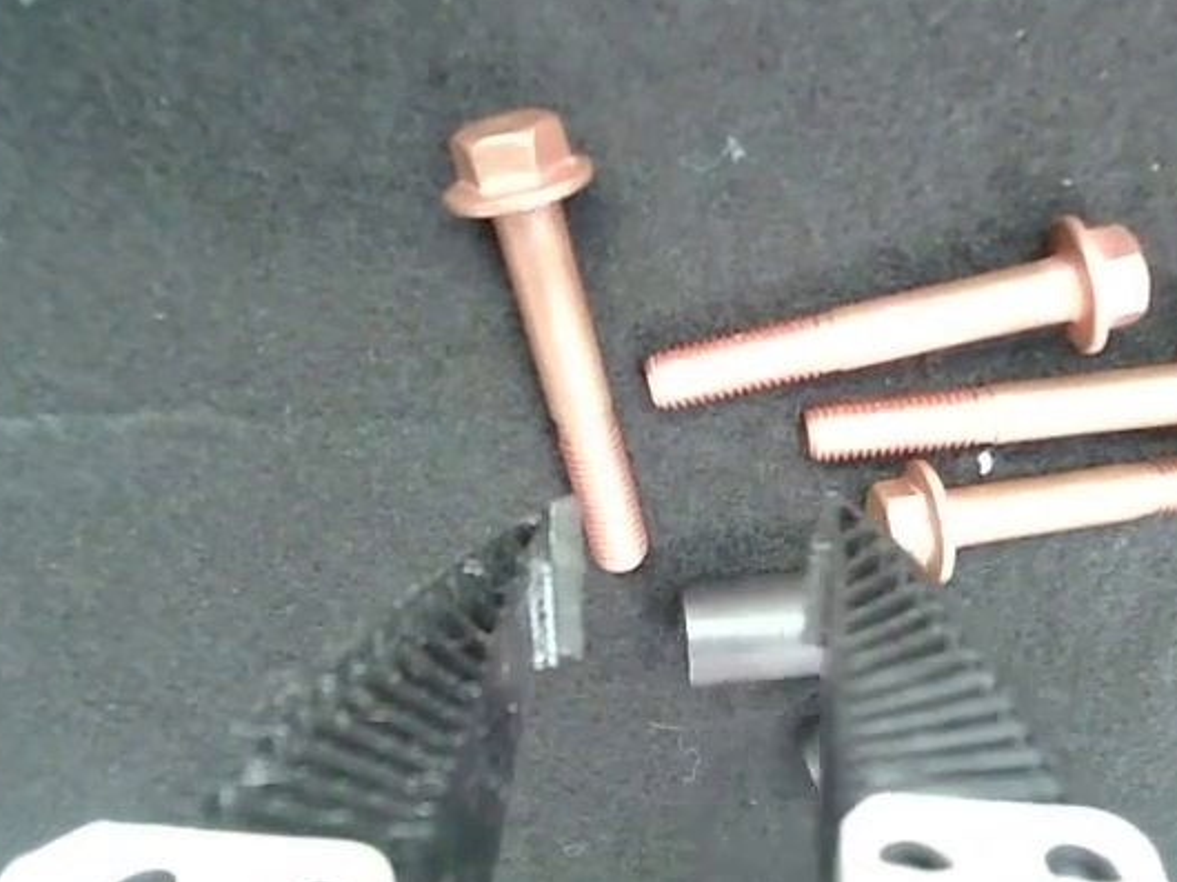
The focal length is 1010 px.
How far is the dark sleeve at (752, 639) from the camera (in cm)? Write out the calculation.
True span ≈ 1.6 cm
Endpoints: (746, 574), (757, 680)
Apparent span = √((757 - 746)² + (680 - 574)²) = 107 px
Distance = focal length × true span / apparent span = 1010 × 1.6 / 107 = 15.1 cm
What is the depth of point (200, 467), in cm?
14.9
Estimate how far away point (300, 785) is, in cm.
8.5
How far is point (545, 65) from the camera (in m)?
0.128
